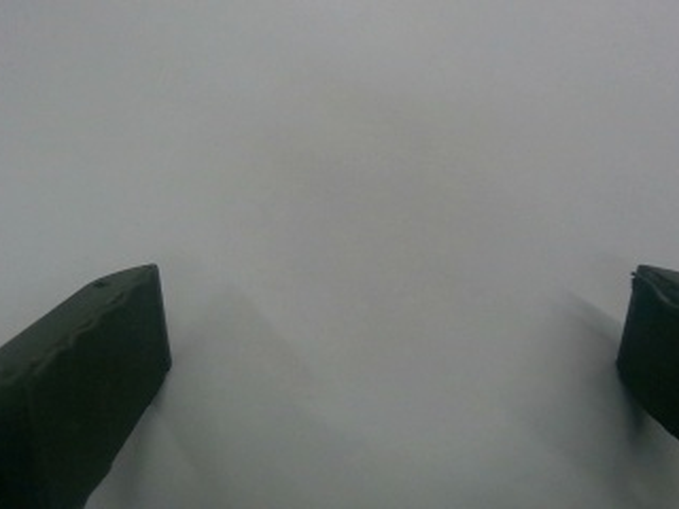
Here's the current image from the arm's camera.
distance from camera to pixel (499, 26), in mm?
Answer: 140 mm
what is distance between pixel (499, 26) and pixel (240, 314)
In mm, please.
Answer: 116 mm
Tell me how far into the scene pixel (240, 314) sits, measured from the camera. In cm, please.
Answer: 10.1 cm
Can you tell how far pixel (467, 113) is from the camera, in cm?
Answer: 12.5 cm
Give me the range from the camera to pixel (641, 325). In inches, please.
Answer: 2.9 in
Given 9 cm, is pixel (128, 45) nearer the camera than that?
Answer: no
